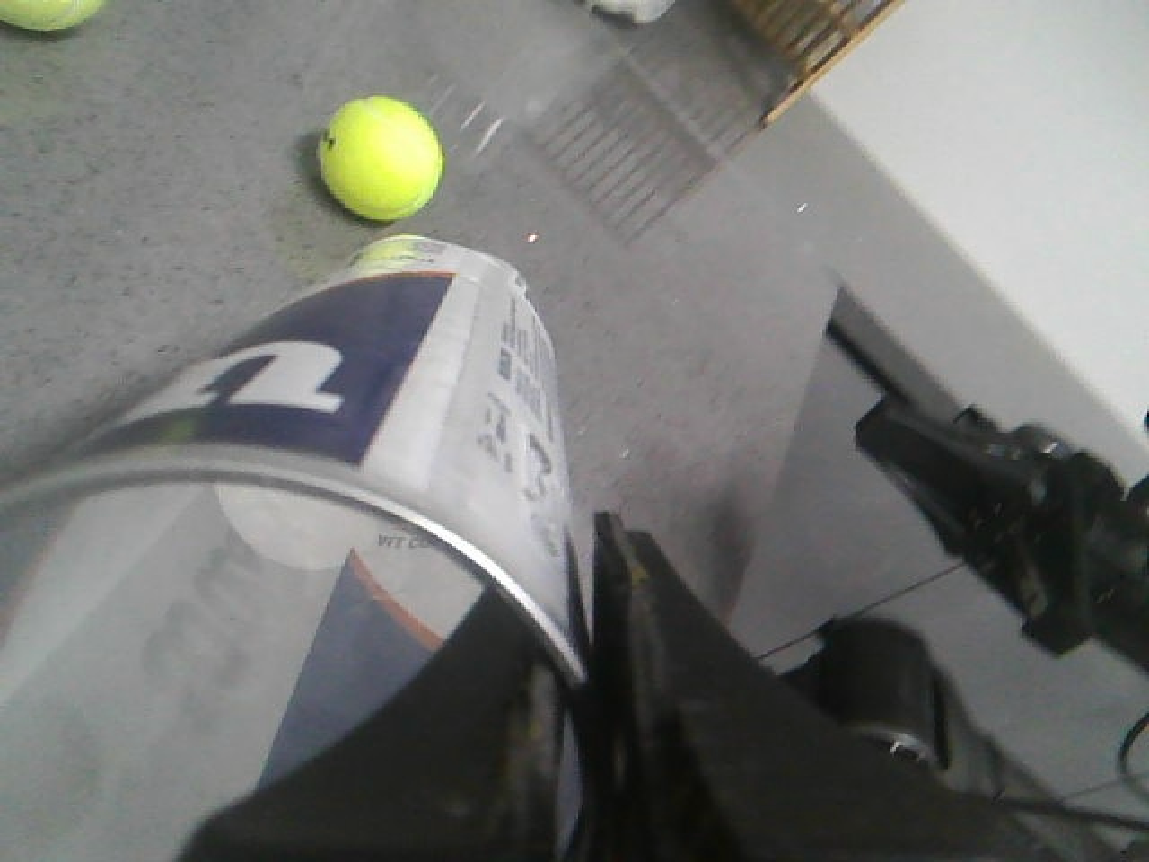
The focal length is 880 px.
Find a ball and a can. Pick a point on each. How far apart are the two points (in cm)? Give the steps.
Ball: pixel (381, 153), depth ≈ 45.8 cm
Can: pixel (413, 421), depth ≈ 10.4 cm
Offset in the image plane ≈ 15.1 cm
Depth offset = 45.8 - 10.4 = 35.4 cm
Straight-line distance = sqrt(offset in the image plane^2 + depth offset^2) = sqrt(15.1^2 + 35.4^2) = 38.5 cm
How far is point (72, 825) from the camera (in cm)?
11.8
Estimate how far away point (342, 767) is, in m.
0.064
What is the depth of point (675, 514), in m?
0.530
